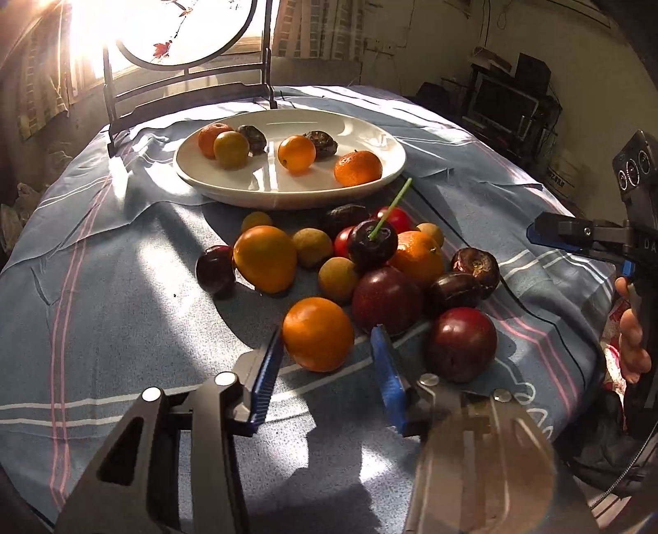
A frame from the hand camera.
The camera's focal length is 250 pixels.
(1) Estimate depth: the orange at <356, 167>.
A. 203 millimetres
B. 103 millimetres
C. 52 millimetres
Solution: A. 203 millimetres
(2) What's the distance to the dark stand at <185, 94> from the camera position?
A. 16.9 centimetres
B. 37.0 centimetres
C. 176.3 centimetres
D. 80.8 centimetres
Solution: B. 37.0 centimetres
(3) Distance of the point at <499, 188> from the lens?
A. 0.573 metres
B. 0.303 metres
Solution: B. 0.303 metres
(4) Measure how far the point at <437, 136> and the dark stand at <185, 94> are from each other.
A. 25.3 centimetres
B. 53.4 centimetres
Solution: B. 53.4 centimetres
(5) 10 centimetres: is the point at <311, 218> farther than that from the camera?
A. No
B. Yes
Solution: B. Yes
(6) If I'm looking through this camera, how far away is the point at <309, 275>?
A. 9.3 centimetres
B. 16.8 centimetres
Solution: B. 16.8 centimetres
